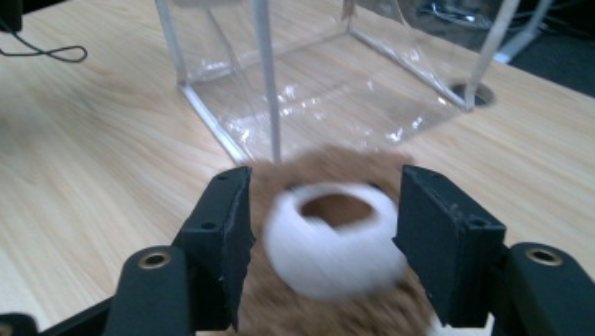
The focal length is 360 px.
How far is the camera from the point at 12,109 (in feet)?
1.226

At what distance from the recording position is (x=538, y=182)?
1.063 ft

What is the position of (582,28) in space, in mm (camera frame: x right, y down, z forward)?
(1477, -722, 1855)

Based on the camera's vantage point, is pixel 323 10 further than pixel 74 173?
Yes

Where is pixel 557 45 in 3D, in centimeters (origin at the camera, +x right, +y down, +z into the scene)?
(129.8, -61.3, 178.3)

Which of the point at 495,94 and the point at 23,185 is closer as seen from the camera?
the point at 23,185

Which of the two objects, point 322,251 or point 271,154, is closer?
point 322,251

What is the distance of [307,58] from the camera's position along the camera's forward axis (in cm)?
44.9

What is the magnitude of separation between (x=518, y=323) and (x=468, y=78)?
0.413 metres

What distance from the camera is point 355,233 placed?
0.505ft

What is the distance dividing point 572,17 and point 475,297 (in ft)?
7.950

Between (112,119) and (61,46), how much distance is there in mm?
177

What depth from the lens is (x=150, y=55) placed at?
17.58 inches

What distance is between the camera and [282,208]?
0.165 meters

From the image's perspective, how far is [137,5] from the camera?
53.1cm

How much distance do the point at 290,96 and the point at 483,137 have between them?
0.670 feet

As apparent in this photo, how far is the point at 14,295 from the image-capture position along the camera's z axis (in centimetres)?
24.7
